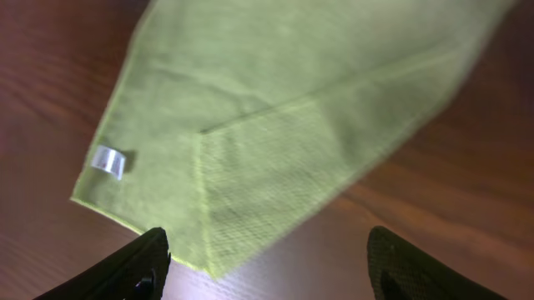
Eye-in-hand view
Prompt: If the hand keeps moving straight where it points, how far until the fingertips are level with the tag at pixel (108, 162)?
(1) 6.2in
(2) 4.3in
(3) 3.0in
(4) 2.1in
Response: 1

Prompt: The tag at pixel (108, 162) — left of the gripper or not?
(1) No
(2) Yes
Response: 2

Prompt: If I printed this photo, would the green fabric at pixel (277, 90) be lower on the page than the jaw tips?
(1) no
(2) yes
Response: 1

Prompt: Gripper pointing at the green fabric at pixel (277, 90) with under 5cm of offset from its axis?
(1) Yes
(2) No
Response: 1

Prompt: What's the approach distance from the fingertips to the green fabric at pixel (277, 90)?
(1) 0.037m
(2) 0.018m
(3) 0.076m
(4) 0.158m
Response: 4

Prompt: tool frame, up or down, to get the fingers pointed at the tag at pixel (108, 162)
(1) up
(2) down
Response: 2

